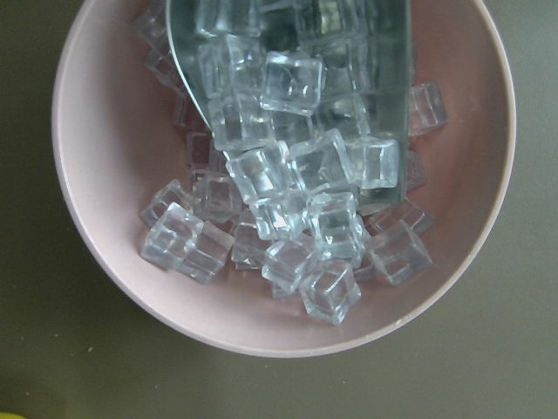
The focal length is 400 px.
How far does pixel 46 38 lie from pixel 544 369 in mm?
416

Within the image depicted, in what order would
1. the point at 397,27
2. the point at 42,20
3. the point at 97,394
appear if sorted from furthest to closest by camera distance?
the point at 97,394
the point at 42,20
the point at 397,27

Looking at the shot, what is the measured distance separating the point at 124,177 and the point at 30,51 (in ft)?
0.406

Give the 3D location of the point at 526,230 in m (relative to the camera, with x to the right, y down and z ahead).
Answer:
(0.175, 0.015, 0.285)

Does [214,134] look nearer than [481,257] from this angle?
Yes

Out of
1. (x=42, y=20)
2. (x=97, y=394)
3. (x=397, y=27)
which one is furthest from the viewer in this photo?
(x=97, y=394)

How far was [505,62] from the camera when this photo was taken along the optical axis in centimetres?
17.6

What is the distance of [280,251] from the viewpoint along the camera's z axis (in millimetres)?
199

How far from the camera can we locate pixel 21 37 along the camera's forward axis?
0.845 feet

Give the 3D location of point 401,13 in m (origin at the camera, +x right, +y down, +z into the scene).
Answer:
(0.051, -0.083, 0.171)

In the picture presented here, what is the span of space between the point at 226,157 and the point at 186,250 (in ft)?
0.181

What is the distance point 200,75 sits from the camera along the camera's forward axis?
183 mm

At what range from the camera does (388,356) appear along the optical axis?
0.290 m

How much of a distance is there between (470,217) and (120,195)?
0.175 meters

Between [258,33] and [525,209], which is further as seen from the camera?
[525,209]

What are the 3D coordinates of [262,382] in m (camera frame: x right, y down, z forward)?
(-0.012, 0.124, 0.287)

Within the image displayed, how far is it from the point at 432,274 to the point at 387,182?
50 millimetres

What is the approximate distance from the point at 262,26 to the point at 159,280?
0.425ft

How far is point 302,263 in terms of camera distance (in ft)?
0.646

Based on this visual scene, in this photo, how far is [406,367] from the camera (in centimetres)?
29.1

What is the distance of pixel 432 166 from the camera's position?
23.0 cm

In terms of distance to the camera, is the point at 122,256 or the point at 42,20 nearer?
the point at 122,256

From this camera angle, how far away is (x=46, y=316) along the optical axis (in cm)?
27.5
